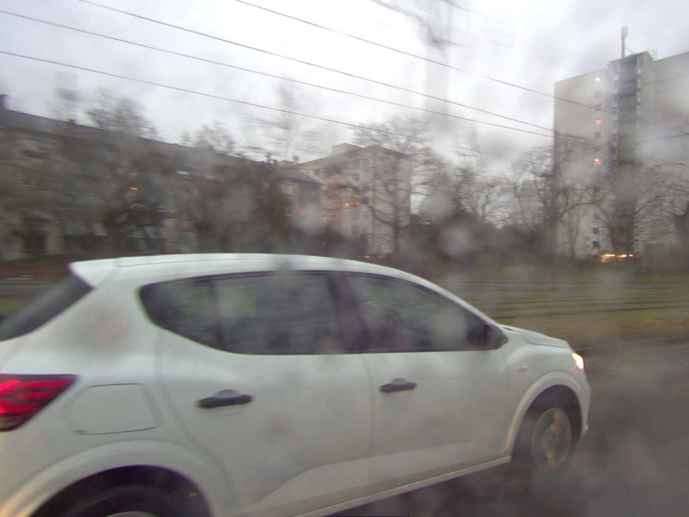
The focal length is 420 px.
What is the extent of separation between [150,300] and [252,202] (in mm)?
32381

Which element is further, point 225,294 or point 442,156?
point 442,156

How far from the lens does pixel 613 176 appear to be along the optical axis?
2426cm

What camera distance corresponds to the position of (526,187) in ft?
165

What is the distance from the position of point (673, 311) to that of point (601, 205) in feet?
117

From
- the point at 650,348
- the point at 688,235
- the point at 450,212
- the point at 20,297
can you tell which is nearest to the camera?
the point at 20,297

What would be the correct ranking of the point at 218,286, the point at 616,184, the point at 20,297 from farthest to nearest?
the point at 616,184 > the point at 218,286 > the point at 20,297

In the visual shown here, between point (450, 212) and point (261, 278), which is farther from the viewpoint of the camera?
point (450, 212)

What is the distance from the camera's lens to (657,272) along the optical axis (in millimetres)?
42911

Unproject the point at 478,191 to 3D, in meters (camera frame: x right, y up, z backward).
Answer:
(6.40, 3.09, -19.91)

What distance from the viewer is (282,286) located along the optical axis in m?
2.17

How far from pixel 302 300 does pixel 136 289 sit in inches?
29.7

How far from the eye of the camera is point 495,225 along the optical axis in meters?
39.0

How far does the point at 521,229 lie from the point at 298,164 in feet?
99.8

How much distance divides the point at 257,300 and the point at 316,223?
105 ft

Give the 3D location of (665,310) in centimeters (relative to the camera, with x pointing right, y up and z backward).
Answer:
(916, -143, -1162)

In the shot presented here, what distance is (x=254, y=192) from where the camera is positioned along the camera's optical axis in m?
35.5

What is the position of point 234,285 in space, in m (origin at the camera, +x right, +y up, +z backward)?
(-0.54, -0.13, -2.11)

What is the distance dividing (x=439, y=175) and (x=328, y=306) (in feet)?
16.7

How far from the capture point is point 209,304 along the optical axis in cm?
208

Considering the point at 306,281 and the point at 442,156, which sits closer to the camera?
the point at 306,281

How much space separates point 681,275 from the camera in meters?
42.9

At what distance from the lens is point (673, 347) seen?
719cm
